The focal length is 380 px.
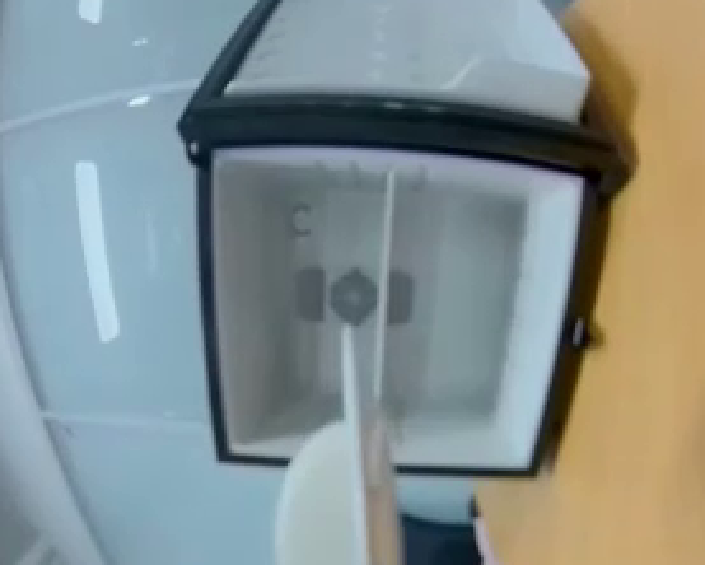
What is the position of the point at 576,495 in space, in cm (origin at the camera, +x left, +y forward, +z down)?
(-28.1, 37.7, 24.8)

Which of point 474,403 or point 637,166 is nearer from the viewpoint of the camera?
point 637,166

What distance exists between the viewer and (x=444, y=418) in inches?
22.47

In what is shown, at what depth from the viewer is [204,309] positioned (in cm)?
44.5

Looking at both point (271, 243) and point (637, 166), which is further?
point (271, 243)

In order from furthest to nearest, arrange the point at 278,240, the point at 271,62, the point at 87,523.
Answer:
the point at 87,523, the point at 278,240, the point at 271,62

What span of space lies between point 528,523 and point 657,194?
489 mm

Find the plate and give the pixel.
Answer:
(375,439)

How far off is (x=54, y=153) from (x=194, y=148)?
106.1 cm

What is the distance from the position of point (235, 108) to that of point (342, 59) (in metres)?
0.133

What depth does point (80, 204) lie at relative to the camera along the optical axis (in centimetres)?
110.6

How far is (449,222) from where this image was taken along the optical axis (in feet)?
2.003

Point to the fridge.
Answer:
(395, 301)

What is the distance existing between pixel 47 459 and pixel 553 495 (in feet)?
6.195

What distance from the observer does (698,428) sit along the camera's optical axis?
8.95 inches

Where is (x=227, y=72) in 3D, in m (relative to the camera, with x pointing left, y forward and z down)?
(0.138, 0.425, -0.241)

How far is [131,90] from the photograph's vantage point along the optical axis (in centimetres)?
103.9

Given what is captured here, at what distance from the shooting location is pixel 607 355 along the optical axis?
383mm

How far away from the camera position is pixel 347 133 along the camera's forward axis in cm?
38.6
